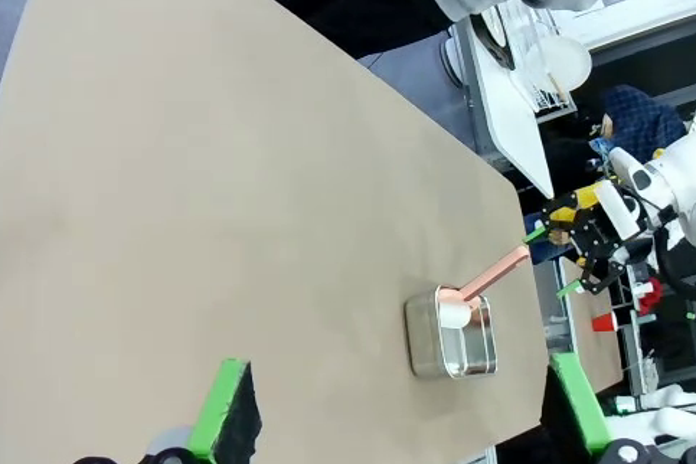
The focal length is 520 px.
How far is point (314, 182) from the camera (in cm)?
59.4
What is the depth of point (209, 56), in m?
0.49
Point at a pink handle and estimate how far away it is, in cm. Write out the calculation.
Location: (496, 273)
Endpoints: (461, 297), (528, 249)
Size in pixels = √((528 − 461)² + (297 − 249)²) = 82 px
Real size ≈ 11.6 cm
Distance = focal length × real size ÷ size in pixels = 520 × 11.6 ÷ 82 = 73.6 cm
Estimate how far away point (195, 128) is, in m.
0.45
